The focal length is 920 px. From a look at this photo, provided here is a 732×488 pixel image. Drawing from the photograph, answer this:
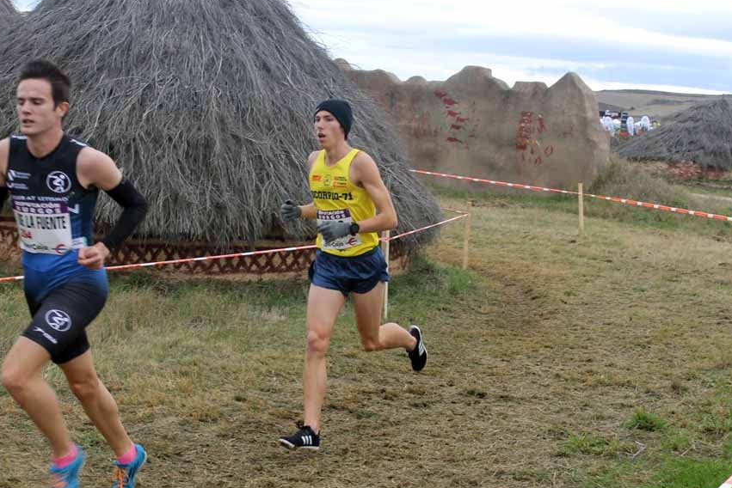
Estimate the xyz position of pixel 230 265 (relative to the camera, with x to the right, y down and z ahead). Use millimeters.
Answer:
(-1313, 214, 9017)

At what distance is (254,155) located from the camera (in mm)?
9062

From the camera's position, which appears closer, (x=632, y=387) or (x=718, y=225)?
(x=632, y=387)

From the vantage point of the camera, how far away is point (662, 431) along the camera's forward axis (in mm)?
5436

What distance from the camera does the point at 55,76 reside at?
12.8 feet

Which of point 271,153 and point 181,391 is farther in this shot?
point 271,153

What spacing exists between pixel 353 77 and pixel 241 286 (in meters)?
12.9

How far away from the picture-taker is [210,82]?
927cm

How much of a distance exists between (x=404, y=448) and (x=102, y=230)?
190 inches

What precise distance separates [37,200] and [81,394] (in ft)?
2.76

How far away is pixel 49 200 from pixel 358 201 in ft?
5.78

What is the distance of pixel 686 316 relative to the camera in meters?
8.77

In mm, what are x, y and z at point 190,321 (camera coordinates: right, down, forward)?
(-1459, 648, 7708)

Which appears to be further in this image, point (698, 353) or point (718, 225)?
point (718, 225)

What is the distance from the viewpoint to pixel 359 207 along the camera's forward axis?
5.10m

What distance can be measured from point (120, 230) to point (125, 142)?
5.02m

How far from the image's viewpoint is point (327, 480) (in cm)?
455

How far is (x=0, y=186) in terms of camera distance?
4.10m

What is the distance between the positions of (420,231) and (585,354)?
2957 mm

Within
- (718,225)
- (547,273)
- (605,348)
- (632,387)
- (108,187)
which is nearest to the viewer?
(108,187)

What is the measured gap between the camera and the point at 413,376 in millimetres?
6677

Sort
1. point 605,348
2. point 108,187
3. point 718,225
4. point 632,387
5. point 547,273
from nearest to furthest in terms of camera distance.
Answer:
point 108,187, point 632,387, point 605,348, point 547,273, point 718,225

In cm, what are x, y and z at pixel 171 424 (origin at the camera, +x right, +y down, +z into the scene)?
(-111, 103, 527)
